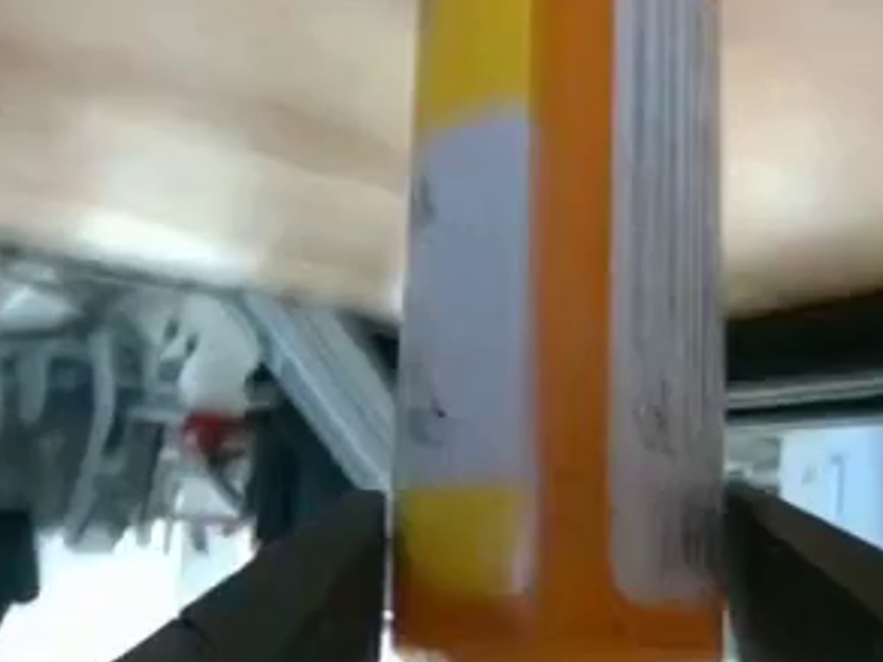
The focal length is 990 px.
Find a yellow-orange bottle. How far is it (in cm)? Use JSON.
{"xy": [563, 291], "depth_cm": 9.2}
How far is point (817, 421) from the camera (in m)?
0.27
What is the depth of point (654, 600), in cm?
8.8
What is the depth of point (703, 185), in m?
0.10
